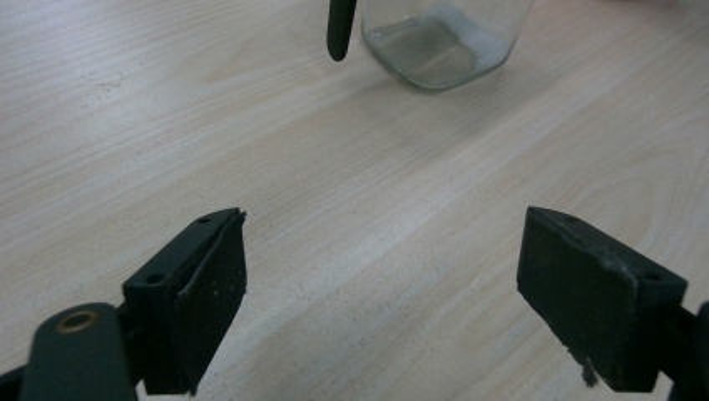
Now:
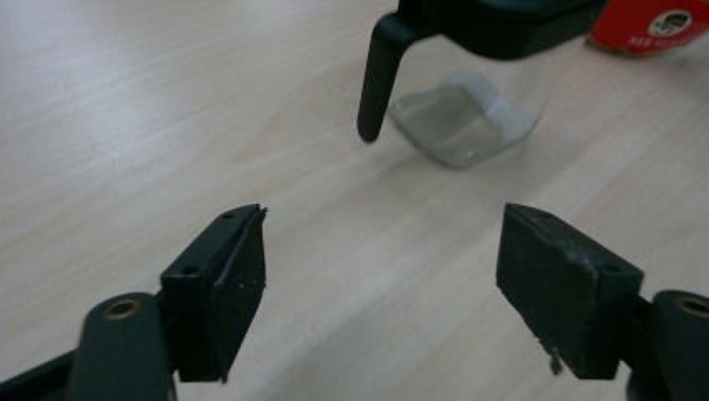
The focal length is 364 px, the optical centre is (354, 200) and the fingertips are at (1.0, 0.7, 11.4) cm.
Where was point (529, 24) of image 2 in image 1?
out of view
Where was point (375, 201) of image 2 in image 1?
[344, 119]
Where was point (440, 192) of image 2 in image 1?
[409, 114]
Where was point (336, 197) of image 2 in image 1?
[306, 115]
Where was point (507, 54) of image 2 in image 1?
out of view
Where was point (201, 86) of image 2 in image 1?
[177, 10]
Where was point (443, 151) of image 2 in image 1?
[418, 76]
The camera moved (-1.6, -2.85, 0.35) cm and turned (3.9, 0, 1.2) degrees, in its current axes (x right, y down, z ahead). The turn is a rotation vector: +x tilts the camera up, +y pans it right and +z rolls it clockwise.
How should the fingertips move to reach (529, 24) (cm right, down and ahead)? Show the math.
Same point in image 1: out of view, so can't triangulate
Depth by eye: about 13.4 cm
Right of the camera = (x - centre x) * depth / focal length = (529 - 354) * 13.4 / 364 = 6.4 cm
Down from the camera = (y - centre y) * depth / focal length = (24 - 200) * 13.4 / 364 = -6.5 cm
Offset = (right, down, depth) - fingertips = (6.4, -6.5, 13.4) - (1.0, 0.7, 11.4) = (5.4, -7.2, 2.0) cm
Would closing now pinch that exact spot? no
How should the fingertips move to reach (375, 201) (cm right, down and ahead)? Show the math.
Same point in image 1: (344, 119)
Lens distortion: small
With the camera's turn undone = (344, 119) rotated by (-3.9, 0, -1.2) degrees = (343, 145)
Parallax in y = 145 - 201 = -56 px
Pixels from centre = 145 - 200 = -55 px
Depth = (focal length * move down - pixels from centre * move ahead) / parallax = (364 * (-2.85) - (-55) * 0.35) / (-56) = (-1037.4 - (-19.25)) / (-56) = -1018.15 / (-56) = 18.2 cm
Right of the camera = (x - centre x) * depth / focal length = (375 - 354) * 18.2 / 364 = 1.1 cm
Down from the camera = (y - centre y) * depth / focal length = (201 - 200) * 18.2 / 364 = 0.0 cm
Offset = (right, down, depth) - fingertips = (1.1, 0.0, 18.2) - (1.0, 0.7, 11.4) = (0.1, -0.7, 6.8) cm
Would closing now pinch that exact spot? no
